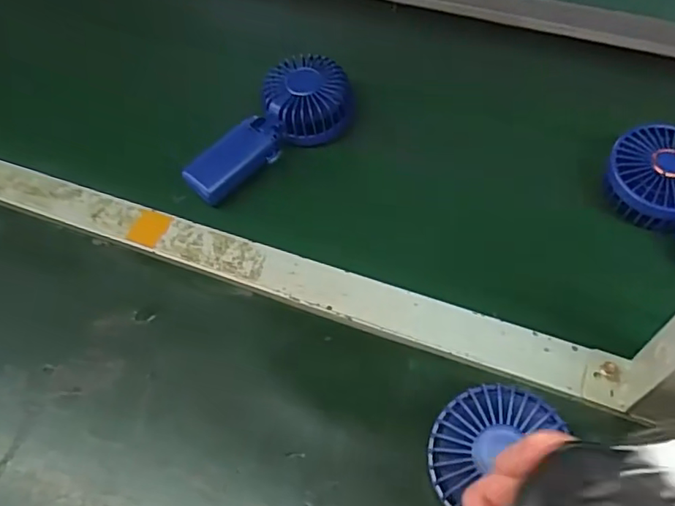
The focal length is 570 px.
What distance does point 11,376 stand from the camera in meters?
0.44

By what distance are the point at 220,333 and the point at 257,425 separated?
78 millimetres

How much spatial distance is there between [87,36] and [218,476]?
981mm

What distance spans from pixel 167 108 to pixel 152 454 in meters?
0.98

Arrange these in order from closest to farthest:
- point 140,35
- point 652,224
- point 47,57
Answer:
1. point 652,224
2. point 47,57
3. point 140,35

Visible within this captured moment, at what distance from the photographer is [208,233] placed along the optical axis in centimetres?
50.1

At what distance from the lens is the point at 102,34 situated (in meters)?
1.12

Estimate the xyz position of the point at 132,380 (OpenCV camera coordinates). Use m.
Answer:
(-0.156, 0.097, 0.440)

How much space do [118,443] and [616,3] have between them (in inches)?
32.33

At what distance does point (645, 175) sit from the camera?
0.46 metres

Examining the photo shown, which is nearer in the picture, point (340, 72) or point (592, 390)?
point (592, 390)

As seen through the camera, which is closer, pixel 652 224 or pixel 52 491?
pixel 52 491

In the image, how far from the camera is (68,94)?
3.541ft

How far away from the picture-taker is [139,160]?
47.33 inches

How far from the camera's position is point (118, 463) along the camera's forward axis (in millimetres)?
408

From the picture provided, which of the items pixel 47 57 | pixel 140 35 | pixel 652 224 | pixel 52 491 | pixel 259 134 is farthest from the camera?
pixel 140 35

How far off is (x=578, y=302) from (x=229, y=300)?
0.28 m

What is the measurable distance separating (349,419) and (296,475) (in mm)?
52

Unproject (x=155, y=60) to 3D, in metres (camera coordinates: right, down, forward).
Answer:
(-0.387, -0.410, 1.233)

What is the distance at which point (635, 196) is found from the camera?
18.02 inches

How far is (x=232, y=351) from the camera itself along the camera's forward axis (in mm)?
445

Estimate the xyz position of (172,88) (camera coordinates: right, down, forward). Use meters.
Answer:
(-0.359, -0.357, 1.258)

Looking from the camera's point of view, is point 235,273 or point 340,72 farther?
point 340,72
